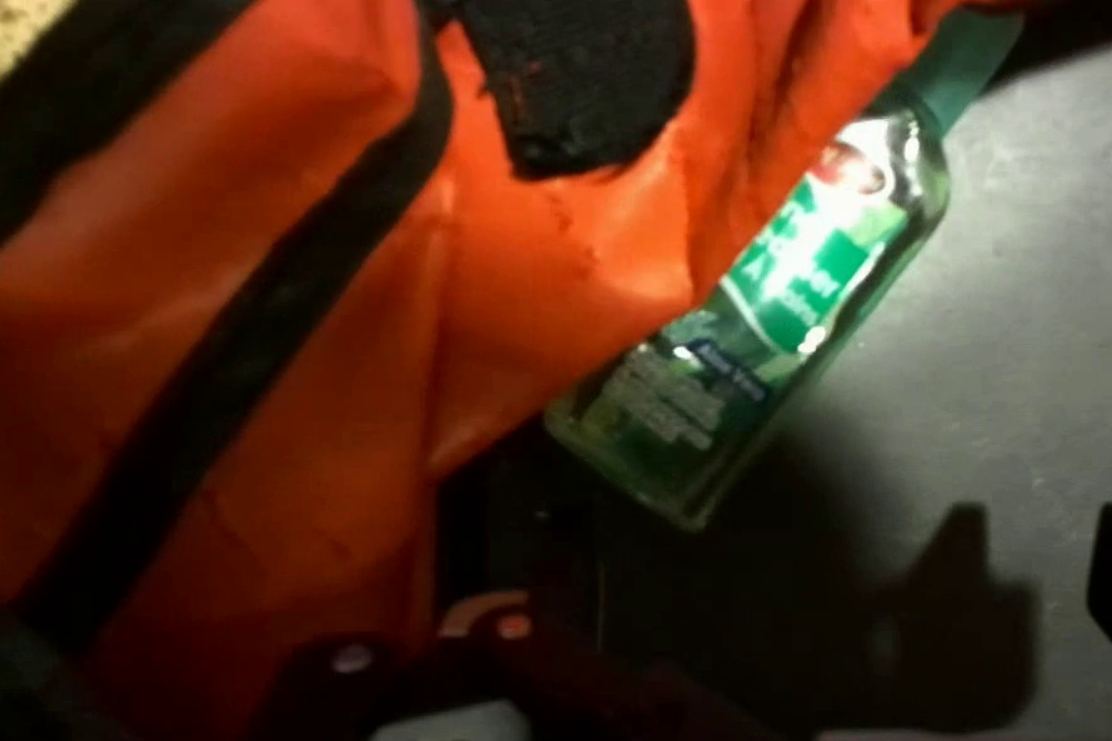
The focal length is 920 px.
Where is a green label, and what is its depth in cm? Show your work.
Pixel: (807, 258)
Edge pixels: (755, 331), (883, 171)
Size in the image = √((883 − 755)² + (331 − 171)²) = 205 px
Physical size ≈ 3.7 cm
Distance = focal length × physical size / size in the image = 920 × 3.7 / 205 = 16.6 cm
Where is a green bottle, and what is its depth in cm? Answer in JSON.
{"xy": [669, 420], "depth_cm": 16.8}
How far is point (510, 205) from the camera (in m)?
0.149
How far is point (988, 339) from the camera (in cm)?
19.7
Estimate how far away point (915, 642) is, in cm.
20.5
